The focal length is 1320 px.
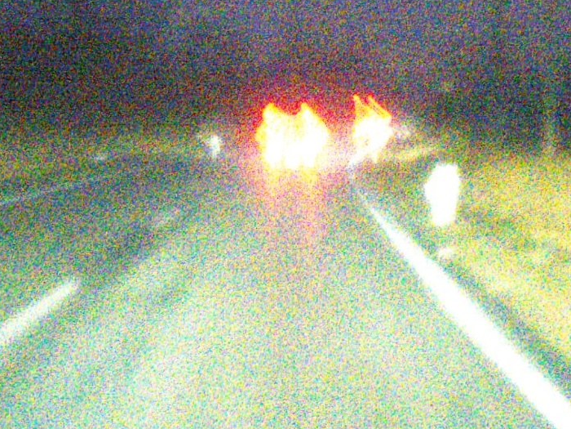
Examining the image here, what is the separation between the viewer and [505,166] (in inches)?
1324

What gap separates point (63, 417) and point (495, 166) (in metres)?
28.8

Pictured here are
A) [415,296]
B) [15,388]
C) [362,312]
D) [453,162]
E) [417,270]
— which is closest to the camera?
[15,388]

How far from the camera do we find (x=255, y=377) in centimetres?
821

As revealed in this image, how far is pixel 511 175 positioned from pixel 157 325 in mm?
21915

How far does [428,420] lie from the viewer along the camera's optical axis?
7.23m

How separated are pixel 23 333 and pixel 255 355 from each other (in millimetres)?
2073

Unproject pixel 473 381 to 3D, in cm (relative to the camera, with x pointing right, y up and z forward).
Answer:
(117, -99, 827)

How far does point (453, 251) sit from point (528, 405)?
918cm

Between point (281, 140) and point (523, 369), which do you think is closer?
point (523, 369)

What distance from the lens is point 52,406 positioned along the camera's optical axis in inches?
292

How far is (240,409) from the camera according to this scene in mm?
7460

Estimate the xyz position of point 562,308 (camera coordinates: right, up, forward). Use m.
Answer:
(2.34, -0.75, 11.15)

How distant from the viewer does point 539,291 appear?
1251 cm

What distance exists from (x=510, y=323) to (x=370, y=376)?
246 centimetres

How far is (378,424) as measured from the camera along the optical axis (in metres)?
6.98

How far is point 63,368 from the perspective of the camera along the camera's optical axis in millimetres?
8606

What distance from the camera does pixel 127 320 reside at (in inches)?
420

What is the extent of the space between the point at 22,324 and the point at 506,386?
4044 mm

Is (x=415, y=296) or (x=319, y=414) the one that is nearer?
(x=319, y=414)

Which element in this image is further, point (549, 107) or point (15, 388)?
point (549, 107)

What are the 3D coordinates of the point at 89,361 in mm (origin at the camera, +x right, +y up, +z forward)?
(-1323, -939, 8971)

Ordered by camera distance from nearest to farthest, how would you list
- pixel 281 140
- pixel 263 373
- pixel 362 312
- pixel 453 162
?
1. pixel 263 373
2. pixel 362 312
3. pixel 453 162
4. pixel 281 140
